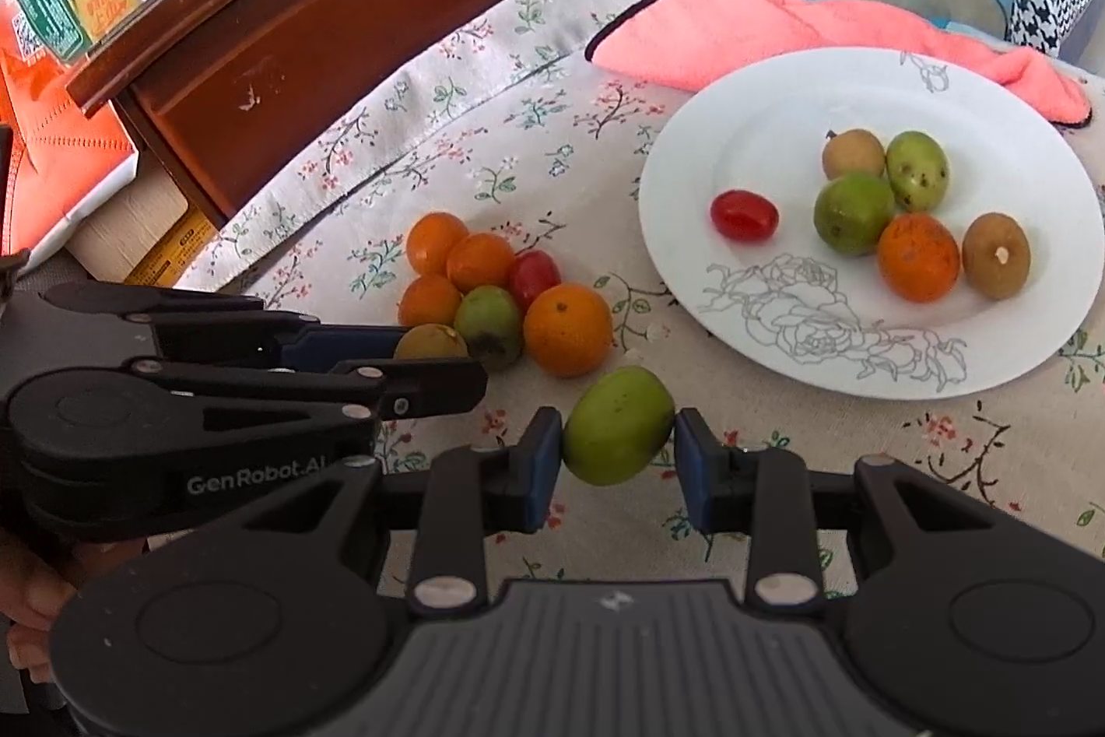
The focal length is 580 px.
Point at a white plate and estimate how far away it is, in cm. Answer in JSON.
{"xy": [815, 314], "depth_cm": 19.6}
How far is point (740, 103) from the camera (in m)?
0.274
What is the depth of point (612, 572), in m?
0.165
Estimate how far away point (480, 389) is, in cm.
17.9
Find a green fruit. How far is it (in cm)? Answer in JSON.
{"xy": [620, 423], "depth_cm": 13.7}
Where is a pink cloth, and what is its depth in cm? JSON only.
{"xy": [706, 26], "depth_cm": 31.3}
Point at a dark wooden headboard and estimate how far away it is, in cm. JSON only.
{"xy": [231, 72], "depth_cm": 29.7}
